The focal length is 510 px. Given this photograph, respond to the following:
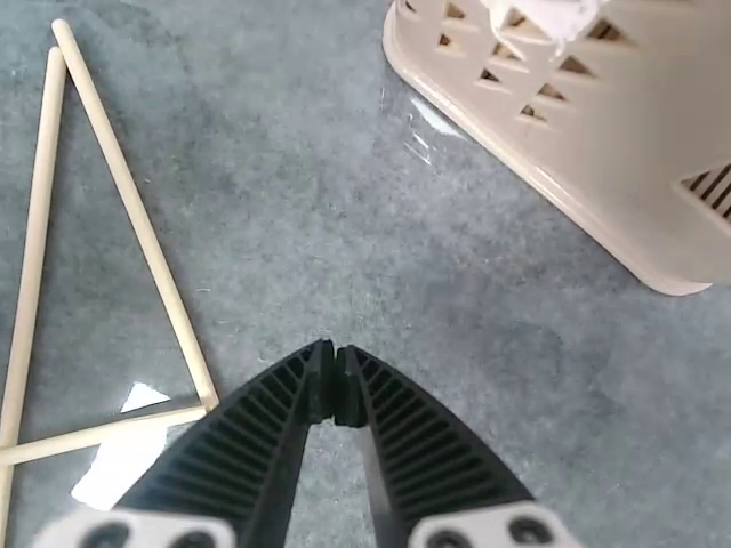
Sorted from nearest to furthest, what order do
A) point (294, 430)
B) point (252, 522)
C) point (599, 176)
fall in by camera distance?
point (252, 522), point (294, 430), point (599, 176)

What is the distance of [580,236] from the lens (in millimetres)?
179

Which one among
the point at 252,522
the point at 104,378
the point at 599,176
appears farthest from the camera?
the point at 104,378

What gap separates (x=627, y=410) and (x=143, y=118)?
0.195m

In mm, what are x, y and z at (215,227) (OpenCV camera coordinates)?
(-56, -16, 178)

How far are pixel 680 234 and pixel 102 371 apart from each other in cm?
18.5

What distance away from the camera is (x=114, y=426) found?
0.175 m

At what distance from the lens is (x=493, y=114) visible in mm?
161

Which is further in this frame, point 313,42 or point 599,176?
point 313,42

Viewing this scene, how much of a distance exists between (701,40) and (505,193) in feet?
0.321

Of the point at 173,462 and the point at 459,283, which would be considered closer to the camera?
the point at 173,462

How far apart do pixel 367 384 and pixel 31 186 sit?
14.3cm

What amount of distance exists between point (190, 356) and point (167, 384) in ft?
0.043

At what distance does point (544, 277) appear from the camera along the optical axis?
17.9 cm

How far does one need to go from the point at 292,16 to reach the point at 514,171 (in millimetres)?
94

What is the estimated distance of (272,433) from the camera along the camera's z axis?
0.097 metres

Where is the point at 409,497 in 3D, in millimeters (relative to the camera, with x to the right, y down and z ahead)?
(5, 36, 83)

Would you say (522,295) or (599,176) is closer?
(599,176)

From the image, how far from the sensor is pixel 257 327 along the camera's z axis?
0.581ft

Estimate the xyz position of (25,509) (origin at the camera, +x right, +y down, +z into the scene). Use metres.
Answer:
(-0.120, 0.080, 0.174)

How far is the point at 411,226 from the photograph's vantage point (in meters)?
0.179

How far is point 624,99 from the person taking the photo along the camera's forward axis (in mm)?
110

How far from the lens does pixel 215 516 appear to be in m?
0.079
